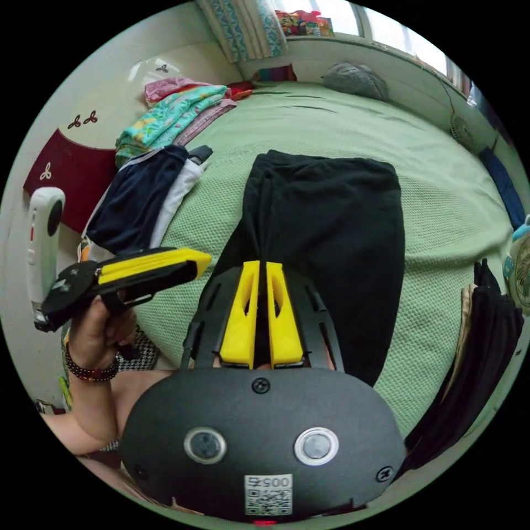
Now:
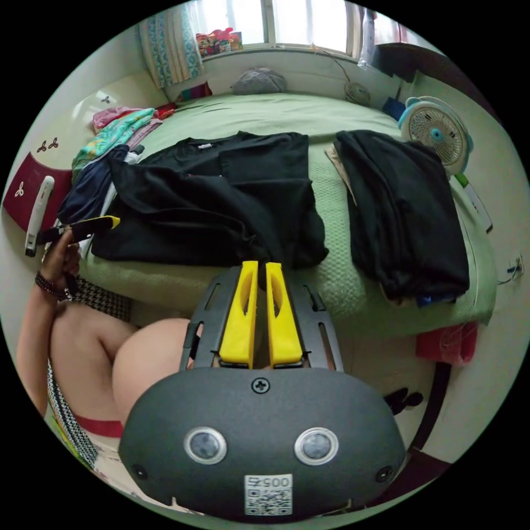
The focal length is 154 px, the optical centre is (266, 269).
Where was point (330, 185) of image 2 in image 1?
[444, 361]
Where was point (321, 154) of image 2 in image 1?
[457, 299]
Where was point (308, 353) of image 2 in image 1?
on the gripper
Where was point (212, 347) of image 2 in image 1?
on the gripper
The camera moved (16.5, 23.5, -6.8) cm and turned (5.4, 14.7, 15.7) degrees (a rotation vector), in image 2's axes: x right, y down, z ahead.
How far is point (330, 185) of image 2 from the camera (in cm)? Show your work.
Same point in image 1: (444, 361)
Lens distortion: too large to triangulate
Depth ≈ 24.2 cm
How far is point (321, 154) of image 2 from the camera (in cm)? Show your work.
Same point in image 1: (457, 299)
Lens distortion: too large to triangulate
Depth ≈ 27.6 cm
